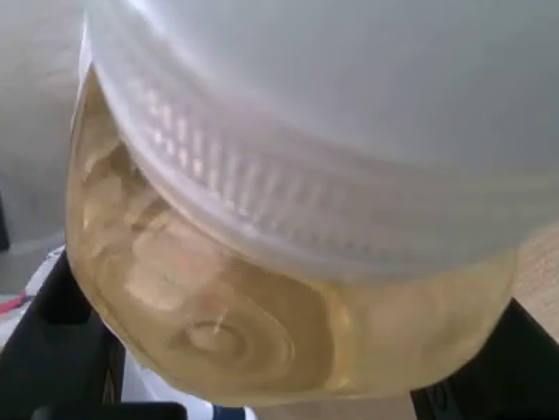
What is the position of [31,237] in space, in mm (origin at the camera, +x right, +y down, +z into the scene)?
(-173, 19, 300)

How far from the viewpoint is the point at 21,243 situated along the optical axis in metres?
0.295

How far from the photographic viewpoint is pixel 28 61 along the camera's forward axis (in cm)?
33.4

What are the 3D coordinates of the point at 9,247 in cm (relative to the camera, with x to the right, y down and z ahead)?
(-18.1, 2.5, 28.5)

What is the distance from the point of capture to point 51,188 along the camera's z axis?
32.4cm

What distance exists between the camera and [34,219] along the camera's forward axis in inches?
12.11

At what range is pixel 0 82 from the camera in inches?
13.04

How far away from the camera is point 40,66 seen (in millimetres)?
339

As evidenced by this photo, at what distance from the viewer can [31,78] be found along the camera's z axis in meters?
0.339

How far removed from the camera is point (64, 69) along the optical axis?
34.3 centimetres

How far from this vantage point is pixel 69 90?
34.6 cm
